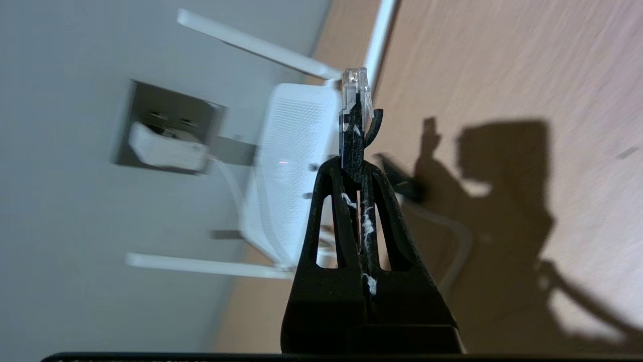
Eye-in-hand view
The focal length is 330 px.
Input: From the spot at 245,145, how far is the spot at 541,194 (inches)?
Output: 14 inches.
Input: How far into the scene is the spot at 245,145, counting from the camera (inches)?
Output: 18 inches.
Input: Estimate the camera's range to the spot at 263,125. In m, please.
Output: 0.46 meters.
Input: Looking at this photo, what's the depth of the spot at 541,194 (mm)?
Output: 260 millimeters.
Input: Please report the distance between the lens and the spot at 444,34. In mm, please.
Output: 323 millimeters.
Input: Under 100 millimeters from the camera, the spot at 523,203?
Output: No.
